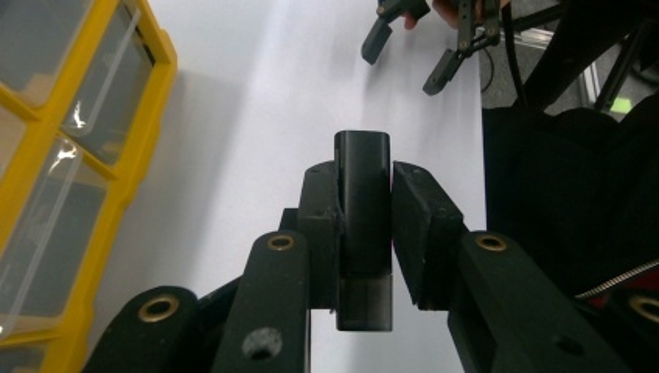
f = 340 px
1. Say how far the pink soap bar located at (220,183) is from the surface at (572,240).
Not in the image.
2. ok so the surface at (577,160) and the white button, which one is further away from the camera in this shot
White button not found.
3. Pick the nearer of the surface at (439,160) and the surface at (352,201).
The surface at (352,201).
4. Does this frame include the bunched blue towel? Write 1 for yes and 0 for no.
0
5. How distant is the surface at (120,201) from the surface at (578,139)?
46.5 centimeters.
